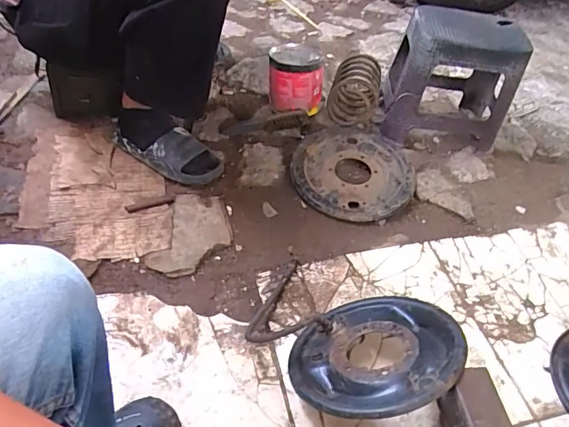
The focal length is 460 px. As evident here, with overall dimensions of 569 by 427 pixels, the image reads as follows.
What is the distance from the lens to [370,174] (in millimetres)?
1153

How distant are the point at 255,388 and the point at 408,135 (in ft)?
2.574

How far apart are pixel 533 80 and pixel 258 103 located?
0.937m

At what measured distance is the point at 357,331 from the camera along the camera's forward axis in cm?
77.9

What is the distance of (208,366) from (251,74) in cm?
97.1

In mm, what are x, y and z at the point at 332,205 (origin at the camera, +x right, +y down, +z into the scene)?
(112, -19, 1060)

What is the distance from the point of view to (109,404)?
1.636ft

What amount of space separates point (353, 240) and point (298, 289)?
18.0 centimetres

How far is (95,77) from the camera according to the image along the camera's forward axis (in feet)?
3.219

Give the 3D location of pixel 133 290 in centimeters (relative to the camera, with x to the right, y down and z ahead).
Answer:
(-28.8, 14.7, 87.7)

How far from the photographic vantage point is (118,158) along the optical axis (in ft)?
3.582

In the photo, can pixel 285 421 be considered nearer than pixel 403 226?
Yes

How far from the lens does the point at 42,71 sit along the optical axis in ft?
3.939

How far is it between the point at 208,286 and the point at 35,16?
23.79 inches

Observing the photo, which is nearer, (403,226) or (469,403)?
(469,403)

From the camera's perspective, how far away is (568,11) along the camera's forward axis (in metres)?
2.024

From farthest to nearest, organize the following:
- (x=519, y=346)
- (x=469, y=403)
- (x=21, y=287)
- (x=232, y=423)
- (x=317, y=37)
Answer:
(x=317, y=37) → (x=519, y=346) → (x=232, y=423) → (x=469, y=403) → (x=21, y=287)

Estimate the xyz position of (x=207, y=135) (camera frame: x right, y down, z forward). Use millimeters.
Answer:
(-200, -204, 1195)

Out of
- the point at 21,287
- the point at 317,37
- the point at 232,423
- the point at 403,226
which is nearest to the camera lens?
the point at 21,287

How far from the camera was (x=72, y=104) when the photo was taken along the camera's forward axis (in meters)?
1.124

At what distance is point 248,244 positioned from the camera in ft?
3.264

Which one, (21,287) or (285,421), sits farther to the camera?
(285,421)

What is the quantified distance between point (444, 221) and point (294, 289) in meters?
0.405
